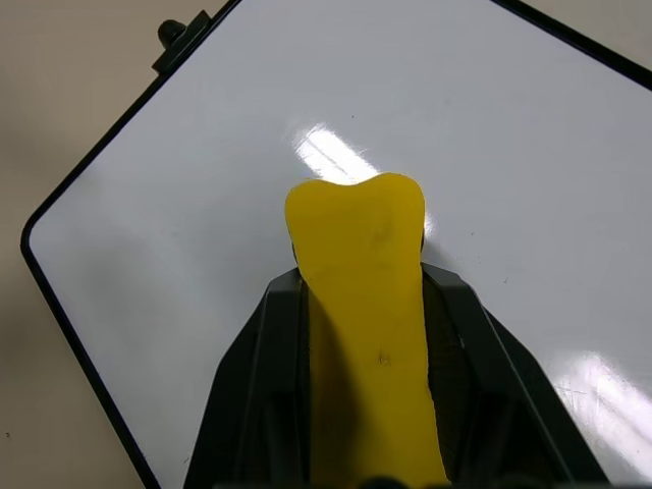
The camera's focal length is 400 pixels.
How long would a straight line from the spot at x=590, y=360 to the spot at x=359, y=418 be? Give it in centimeters.

6

Find the depth of the spot at x=361, y=321. Give it in centimeters.

9

Of the spot at x=337, y=416 and the spot at x=236, y=18, which one is farther from the camera?

spot at x=236, y=18

Can you measure the spot at x=600, y=398 to the spot at x=336, y=288? Give it in centimeters.

7

camera to the spot at x=359, y=418 distance pls
Give it in centimeters.

8

